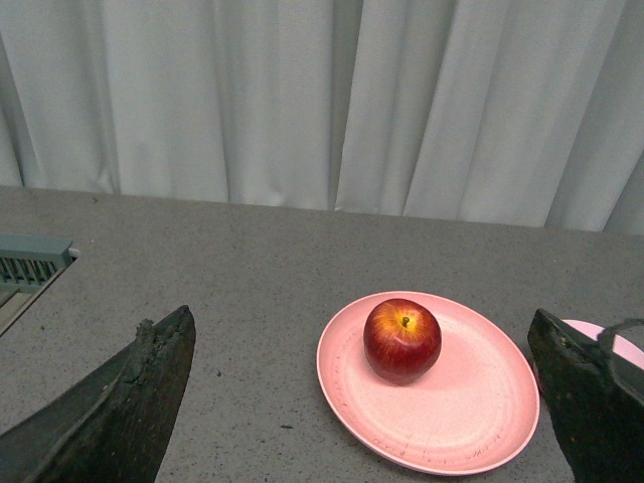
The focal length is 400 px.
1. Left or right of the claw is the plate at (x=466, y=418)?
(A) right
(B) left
(A)
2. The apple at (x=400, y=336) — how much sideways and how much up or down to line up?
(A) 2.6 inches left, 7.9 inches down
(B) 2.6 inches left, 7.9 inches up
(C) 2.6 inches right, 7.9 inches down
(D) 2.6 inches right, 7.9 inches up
(C)
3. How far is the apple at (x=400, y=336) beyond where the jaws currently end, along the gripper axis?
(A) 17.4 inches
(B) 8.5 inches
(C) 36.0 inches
(B)
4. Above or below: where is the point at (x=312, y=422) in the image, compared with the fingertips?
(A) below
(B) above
(A)
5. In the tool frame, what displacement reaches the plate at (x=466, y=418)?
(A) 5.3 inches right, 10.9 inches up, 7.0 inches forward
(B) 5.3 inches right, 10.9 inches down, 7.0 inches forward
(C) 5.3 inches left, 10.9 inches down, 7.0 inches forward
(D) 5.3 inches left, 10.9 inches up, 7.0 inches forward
(B)
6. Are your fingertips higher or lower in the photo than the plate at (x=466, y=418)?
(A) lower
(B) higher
(B)
